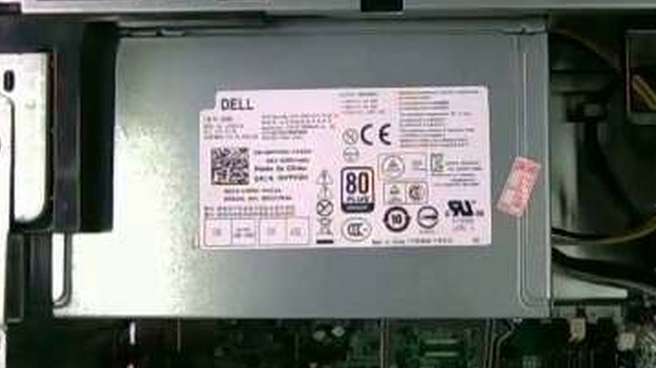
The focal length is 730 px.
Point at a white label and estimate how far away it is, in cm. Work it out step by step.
Pixel: (383, 167)
Edges: (200, 170), (489, 166)
Span in the image = sqrt((489 - 200)**2 + (170 - 166)**2) = 289 px
Real span ~ 7.7 cm
Distance from the camera = focal length * real span / span in the image = 730 * 7.7 / 289 = 19.4 cm
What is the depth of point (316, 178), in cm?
19.3
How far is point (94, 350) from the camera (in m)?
0.25
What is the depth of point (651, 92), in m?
0.20
